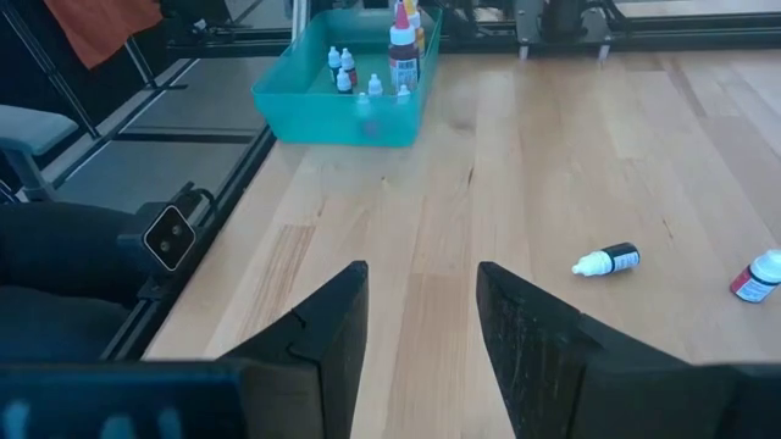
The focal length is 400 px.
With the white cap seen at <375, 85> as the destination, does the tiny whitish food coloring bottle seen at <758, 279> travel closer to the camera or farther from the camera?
Farther
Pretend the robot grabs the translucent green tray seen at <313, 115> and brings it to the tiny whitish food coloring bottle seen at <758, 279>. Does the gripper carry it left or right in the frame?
Right
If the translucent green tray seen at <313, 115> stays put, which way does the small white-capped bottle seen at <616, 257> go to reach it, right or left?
Left
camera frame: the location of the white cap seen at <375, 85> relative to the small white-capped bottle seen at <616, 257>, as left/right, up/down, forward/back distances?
Left 186 millimetres, up 185 millimetres and forward 172 millimetres
